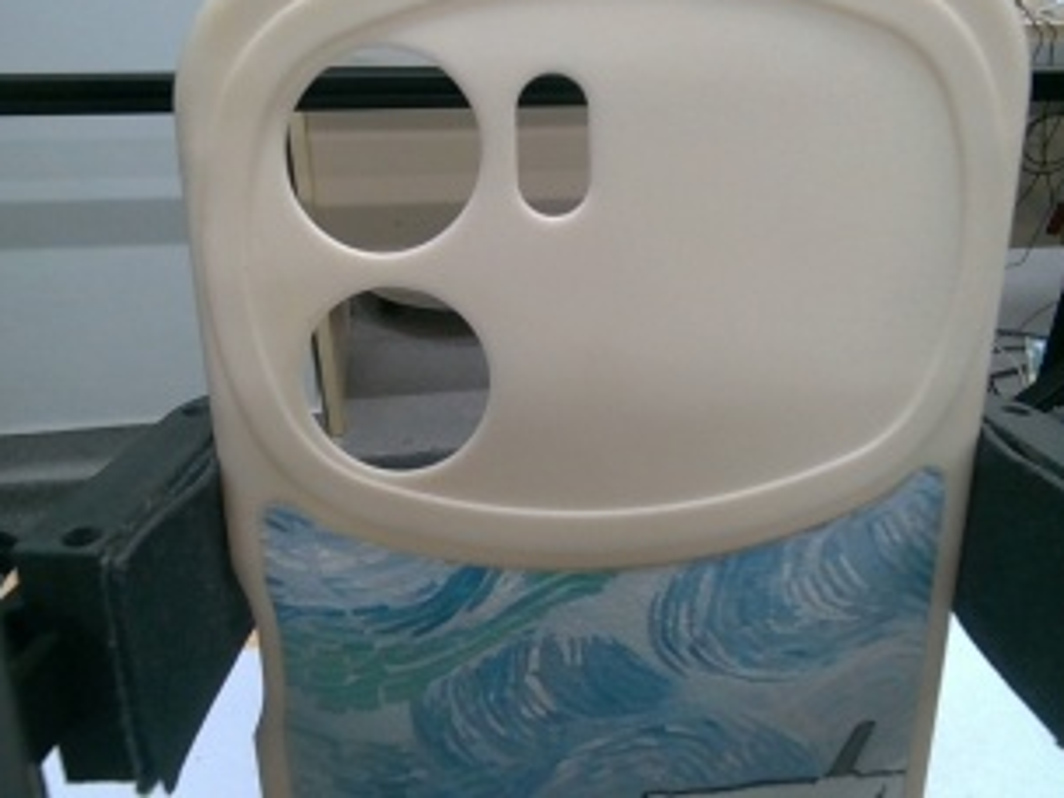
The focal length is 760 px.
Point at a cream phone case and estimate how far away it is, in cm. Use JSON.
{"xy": [684, 309], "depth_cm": 7.2}
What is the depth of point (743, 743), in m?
0.08
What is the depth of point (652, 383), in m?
0.07
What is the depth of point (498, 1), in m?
0.07
